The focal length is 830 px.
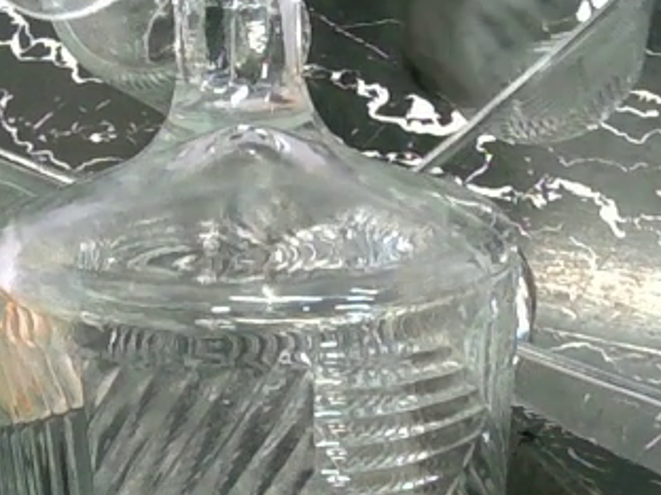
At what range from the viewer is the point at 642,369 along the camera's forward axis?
491 millimetres

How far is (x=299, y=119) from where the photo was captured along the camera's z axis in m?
0.09

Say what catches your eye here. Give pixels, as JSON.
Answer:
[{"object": "wine glass", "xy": [244, 288]}]

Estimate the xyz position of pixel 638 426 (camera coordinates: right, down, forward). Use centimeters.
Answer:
(17.7, 10.4, 48.7)

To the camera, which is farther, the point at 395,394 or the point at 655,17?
the point at 655,17

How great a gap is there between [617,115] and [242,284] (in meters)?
0.47

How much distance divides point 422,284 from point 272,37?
3.1cm

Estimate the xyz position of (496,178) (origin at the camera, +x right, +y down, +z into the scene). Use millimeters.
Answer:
(101, -42, 518)

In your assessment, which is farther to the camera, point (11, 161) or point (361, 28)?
point (11, 161)

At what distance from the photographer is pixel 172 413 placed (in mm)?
76

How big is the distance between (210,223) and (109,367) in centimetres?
1.8

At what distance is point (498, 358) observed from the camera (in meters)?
0.09

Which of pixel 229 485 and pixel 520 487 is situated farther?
pixel 520 487

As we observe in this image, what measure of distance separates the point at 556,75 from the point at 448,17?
0.19m

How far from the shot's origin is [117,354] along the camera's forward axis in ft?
0.25

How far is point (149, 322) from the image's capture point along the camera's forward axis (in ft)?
0.25

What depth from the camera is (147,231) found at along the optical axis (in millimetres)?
83

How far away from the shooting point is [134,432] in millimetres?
78
